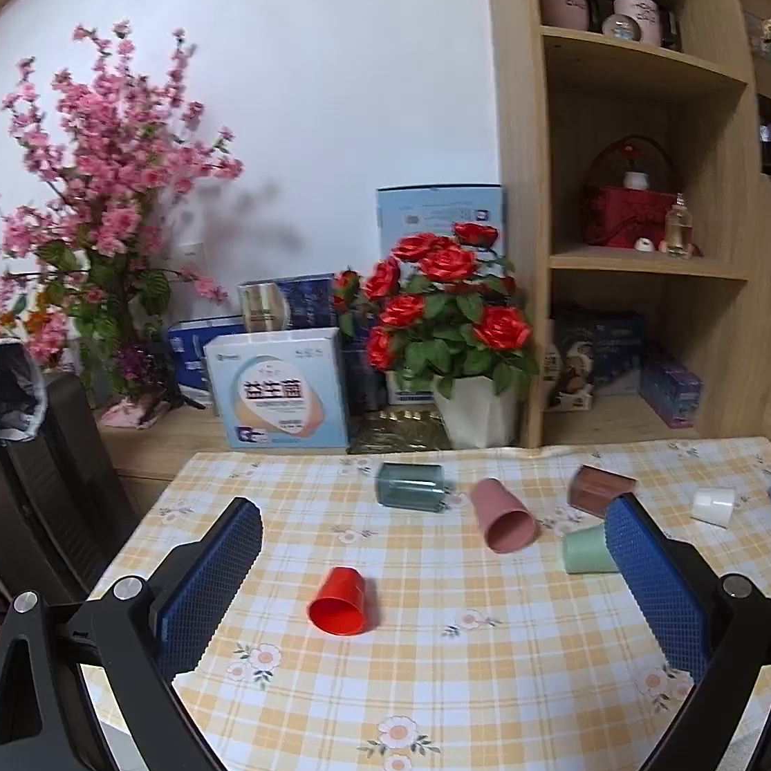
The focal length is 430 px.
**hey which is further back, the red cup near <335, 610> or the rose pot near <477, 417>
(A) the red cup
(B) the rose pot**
(B) the rose pot

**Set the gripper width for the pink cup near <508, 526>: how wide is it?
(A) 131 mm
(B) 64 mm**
(B) 64 mm

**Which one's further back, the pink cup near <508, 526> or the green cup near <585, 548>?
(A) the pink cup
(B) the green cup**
(A) the pink cup

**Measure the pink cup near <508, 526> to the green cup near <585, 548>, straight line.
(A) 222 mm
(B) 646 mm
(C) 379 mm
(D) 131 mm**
(D) 131 mm

